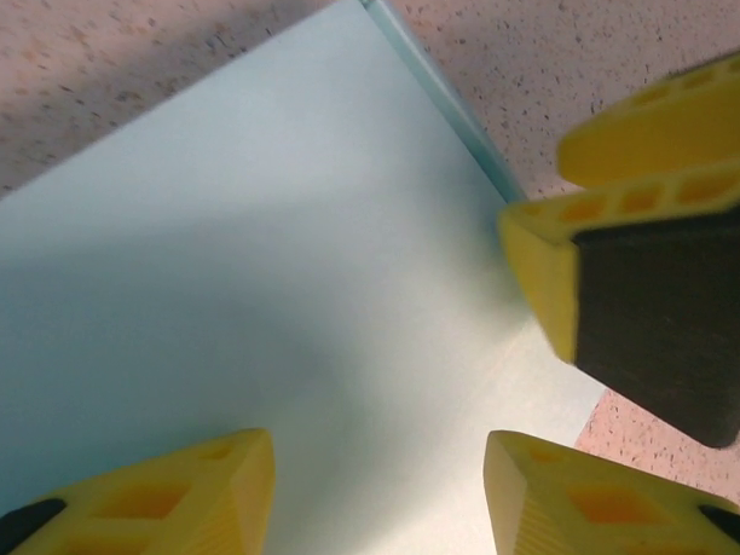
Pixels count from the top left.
Checking: how far is the spot at pixel (159,144) from my camera right now? In inches, please. ~3.9 inches
How far does the box at (264,256) lie from the point of view of this shot? In inches, please. ~4.2 inches
Can you estimate how far the spot at pixel (431,325) is from the box at (264,256)? In inches, please. ~1.8 inches
Do you think the spot at pixel (17,45) or the spot at pixel (6,289) is closer to the camera? the spot at pixel (6,289)
what is distance of the spot at pixel (256,148) to the camera
In inches, please. ~4.3 inches
What's the range from the camera to the spot at pixel (117,119)? In inches, please. ~5.3 inches
